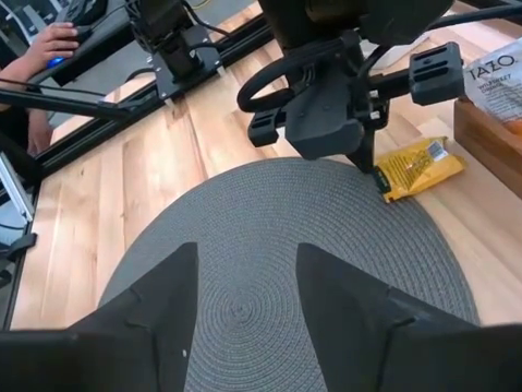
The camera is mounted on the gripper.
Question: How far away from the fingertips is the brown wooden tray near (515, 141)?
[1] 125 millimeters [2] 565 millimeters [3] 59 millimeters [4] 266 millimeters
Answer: [4] 266 millimeters

